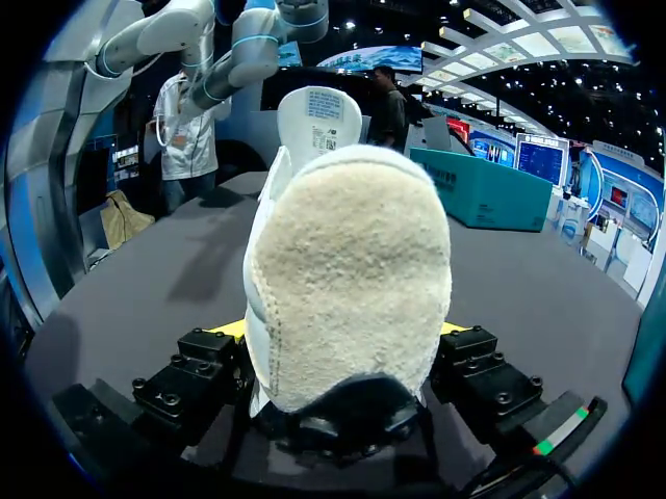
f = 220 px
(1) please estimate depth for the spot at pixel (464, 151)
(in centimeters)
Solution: 254.9 centimeters
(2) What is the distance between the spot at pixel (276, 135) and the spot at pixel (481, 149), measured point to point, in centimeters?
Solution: 517.4 centimeters
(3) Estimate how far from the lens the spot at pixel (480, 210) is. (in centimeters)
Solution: 36.9 centimeters
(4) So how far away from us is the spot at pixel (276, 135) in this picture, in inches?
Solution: 90.4 inches
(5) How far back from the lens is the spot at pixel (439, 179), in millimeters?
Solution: 491 millimeters
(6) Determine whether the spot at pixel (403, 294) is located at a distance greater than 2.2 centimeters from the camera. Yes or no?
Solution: yes
